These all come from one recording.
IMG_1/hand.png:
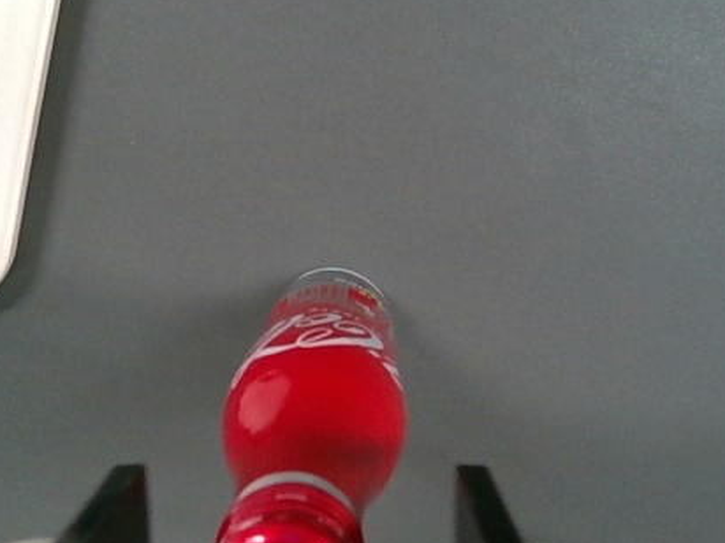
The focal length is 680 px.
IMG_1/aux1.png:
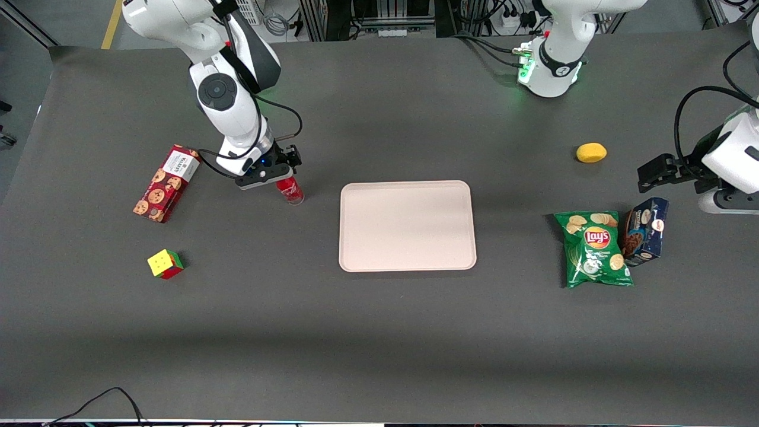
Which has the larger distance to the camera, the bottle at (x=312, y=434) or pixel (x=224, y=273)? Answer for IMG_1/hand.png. Pixel (x=224, y=273) is farther.
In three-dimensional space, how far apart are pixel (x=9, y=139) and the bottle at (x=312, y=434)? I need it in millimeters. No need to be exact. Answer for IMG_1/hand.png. approx 202 millimeters
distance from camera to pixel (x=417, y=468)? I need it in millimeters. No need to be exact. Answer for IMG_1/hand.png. Approximately 314 millimeters.
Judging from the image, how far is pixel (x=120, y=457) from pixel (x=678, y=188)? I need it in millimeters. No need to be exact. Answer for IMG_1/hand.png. Approximately 275 millimeters.
